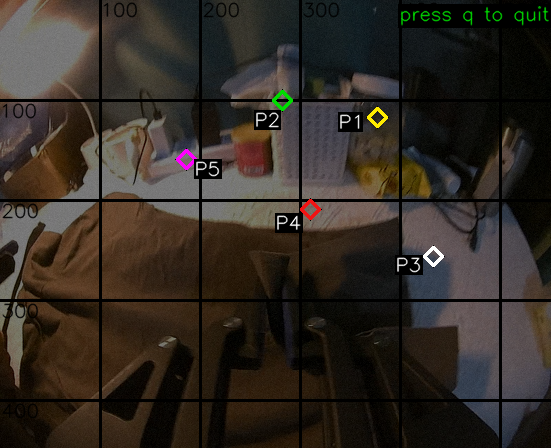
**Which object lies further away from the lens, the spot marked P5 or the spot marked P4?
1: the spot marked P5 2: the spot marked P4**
1

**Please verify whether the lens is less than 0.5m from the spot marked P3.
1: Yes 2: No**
1

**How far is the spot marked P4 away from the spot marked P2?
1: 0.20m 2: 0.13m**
2

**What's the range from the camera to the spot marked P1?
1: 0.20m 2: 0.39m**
1

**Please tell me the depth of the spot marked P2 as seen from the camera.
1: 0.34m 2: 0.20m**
2

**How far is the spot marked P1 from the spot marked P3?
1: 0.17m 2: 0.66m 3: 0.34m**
1

